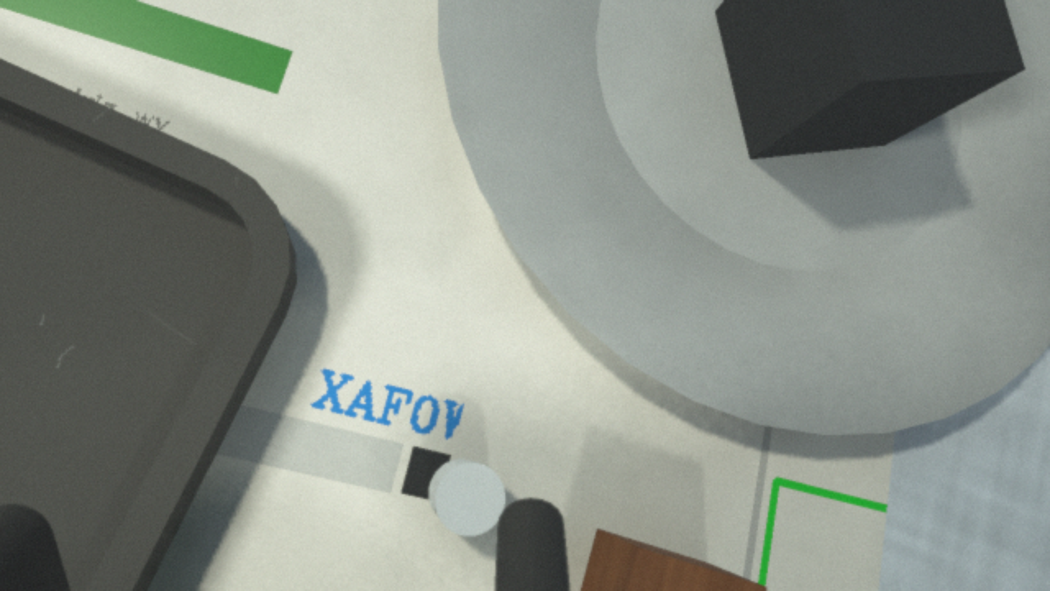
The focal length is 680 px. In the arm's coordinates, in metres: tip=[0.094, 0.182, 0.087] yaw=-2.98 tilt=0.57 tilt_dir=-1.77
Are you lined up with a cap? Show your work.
Cap: at (466, 496)
Going straight down, the gripper lands at: (317, 509)
Offset right in the picture ≈ 0.033 m
Offset up in the picture ≈ 0.004 m
Picture right, in the arm's axes = (cos(yaw), sin(yaw)) = (cos(-2.98), sin(-2.98)) = (-0.987, -0.161)
Picture up, in the arm's axes = (-sin(yaw), cos(yaw)) = (0.161, -0.987)
Move = offset right * picture right + offset up * picture up = 0.033 * (-0.987, -0.161) + 0.004 * (0.161, -0.987) = (-0.032, -0.009) m
Goal = tip + move = (0.094, 0.182) + (-0.032, -0.009) = (0.062, 0.173) m
Length of the move = sqrt((-0.032)^2 + (-0.009)^2) = 0.033 m
Lined up (within 0.02 m)? 0.033 >= 0.02, so no
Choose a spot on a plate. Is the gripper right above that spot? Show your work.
Plate: at (763, 243)
Going straight down, the gripper lands at: (317, 509)
Offset right in the picture ≈ 0.119 m
Offset up in the picture ≈ 0.068 m
Picture right, in the arm's axes = (cos(yaw), sin(yaw)) = (cos(-2.98), sin(-2.98)) = (-0.987, -0.161)
Picture up, in the arm's axes = (-sin(yaw), cos(yaw)) = (0.161, -0.987)
Move = offset right * picture right + offset up * picture up = 0.119 * (-0.987, -0.161) + 0.068 * (0.161, -0.987) = (-0.107, -0.086) m
Goal = tip + move = (0.094, 0.182) + (-0.107, -0.086) = (-0.013, 0.096) m
Length of the move = sqrt((-0.107)^2 + (-0.086)^2) = 0.137 m
Lined up (within 0.02 m)? 0.137 >= 0.02, so no
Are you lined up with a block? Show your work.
Block: at (858, 68)
Going straight down, the gripper lands at: (317, 509)
Offset right in the picture ≈ 0.116 m
Offset up in the picture ≈ 0.097 m
Picture right, in the arm's axes = (cos(yaw), sin(yaw)) = (cos(-2.98), sin(-2.98)) = (-0.987, -0.161)
Picture up, in the arm's axes = (-sin(yaw), cos(yaw)) = (0.161, -0.987)
Move = offset right * picture right + offset up * picture up = 0.116 * (-0.987, -0.161) + 0.097 * (0.161, -0.987) = (-0.099, -0.114) m
Goal = tip + move = (0.094, 0.182) + (-0.099, -0.114) = (-0.005, 0.068) m
Length of the move = sqrt((-0.099)^2 + (-0.114)^2) = 0.151 m
Lined up (within 0.02 m)? 0.151 >= 0.02, so no
